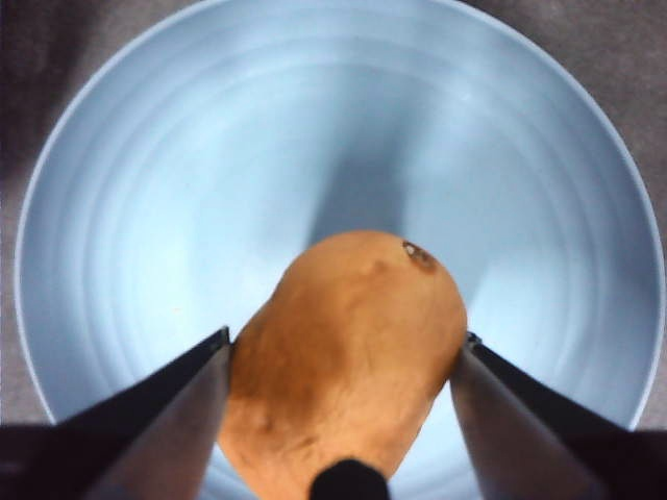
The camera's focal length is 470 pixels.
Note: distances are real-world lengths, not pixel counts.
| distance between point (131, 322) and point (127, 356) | 0.5 inches |
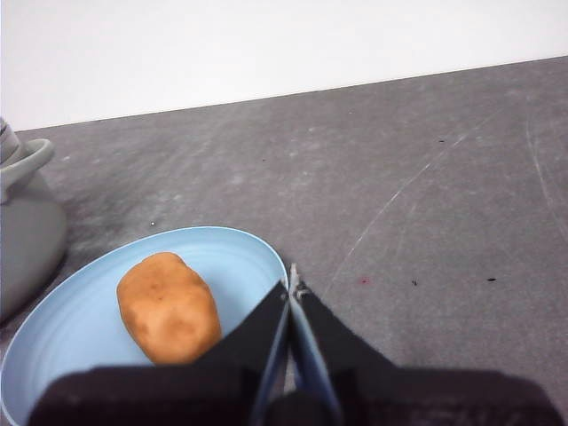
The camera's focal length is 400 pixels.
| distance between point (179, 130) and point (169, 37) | 7.6 inches |
